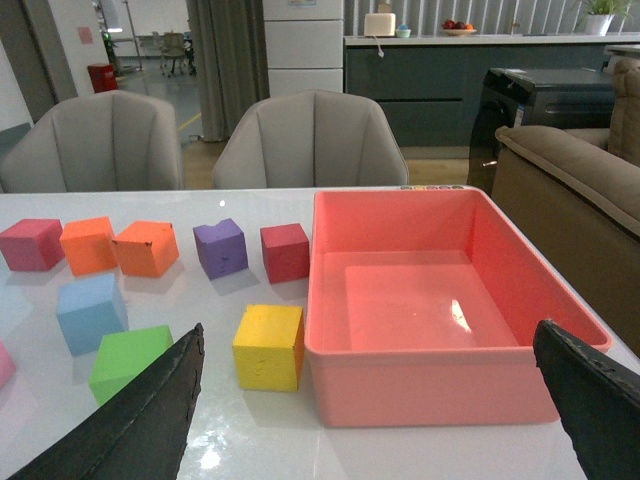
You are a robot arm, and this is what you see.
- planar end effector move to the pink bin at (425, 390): Right by 7.9 centimeters, then down by 20.1 centimeters
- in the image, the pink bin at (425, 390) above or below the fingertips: Below
